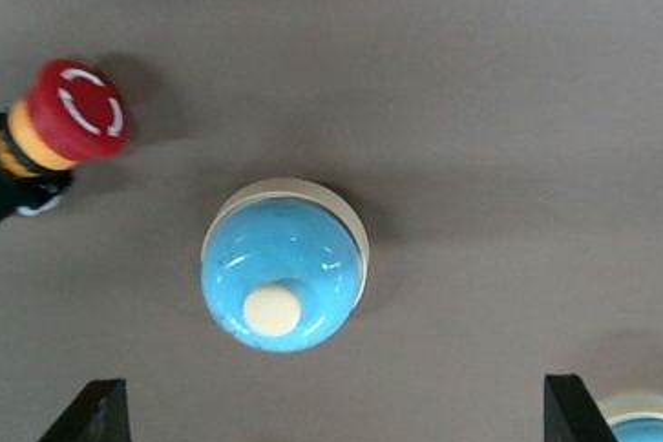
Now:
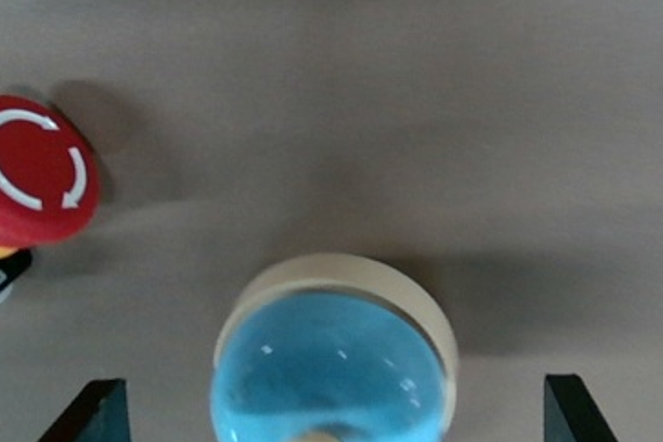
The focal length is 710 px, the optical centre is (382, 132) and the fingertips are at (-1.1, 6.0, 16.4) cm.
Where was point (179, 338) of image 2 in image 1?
[175, 240]
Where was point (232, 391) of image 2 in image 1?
[219, 260]
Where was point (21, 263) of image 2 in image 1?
[65, 182]
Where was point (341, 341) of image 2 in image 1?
[293, 230]
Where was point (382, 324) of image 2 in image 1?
[320, 220]
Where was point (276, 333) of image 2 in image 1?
[249, 224]
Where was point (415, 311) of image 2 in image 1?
[342, 214]
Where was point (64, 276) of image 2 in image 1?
[95, 193]
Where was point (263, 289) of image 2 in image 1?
[240, 199]
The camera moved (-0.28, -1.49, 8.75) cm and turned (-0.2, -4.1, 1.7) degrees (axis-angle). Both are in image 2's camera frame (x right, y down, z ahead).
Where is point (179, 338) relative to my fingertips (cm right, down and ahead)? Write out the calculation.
Match in image 1: (175, 240)
Lens distortion: small
Corrected for the turn = (175, 240) rotated by (0.2, 4.1, -1.7) degrees = (232, 241)
Disparity in y = 241 - 338 = -97 px
Pixels from centre = 241 - 132 = 109 px
Depth = (focal length * move down - pixels from centre * move ahead) / disparity = (710 * (-1.49) - 109 * 8.75) / (-97) = (-1057.9 - 953.75) / (-97) = -2011.65 / (-97) = 20.7 cm
Right of the camera = (x - centre x) * depth / focal length = (179 - 382) * 20.7 / 710 = -5.9 cm
Down from the camera = (y - centre y) * depth / focal length = (338 - 132) * 20.7 / 710 = 6.0 cm
Offset = (right, down, depth) - fingertips = (-5.9, 6.0, 20.7) - (-1.1, 6.0, 16.4) = (-4.8, 0.0, 4.3) cm
Would closing now pinch that exact spot? no
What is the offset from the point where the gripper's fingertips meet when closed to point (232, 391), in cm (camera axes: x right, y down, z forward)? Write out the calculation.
Match in image 1: (219, 260)
Lens distortion: small
Corrected for the turn = (219, 260) rotated by (0.2, 4.1, -1.7) degrees = (276, 260)
Disparity in y = 260 - 391 = -131 px
Pixels from centre = 260 - 132 = 128 px
Depth = (focal length * move down - pixels from centre * move ahead) / disparity = (710 * (-1.49) - 128 * 8.75) / (-131) = (-1057.9 - 1120) / (-131) = -2177.9 / (-131) = 16.6 cm
Right of the camera = (x - centre x) * depth / focal length = (232 - 382) * 16.6 / 710 = -3.5 cm
Down from the camera = (y - centre y) * depth / focal length = (391 - 132) * 16.6 / 710 = 6.1 cm
Offset = (right, down, depth) - fingertips = (-3.5, 6.1, 16.6) - (-1.1, 6.0, 16.4) = (-2.4, 0.1, 0.2) cm
Would closing now pinch that exact spot? maybe
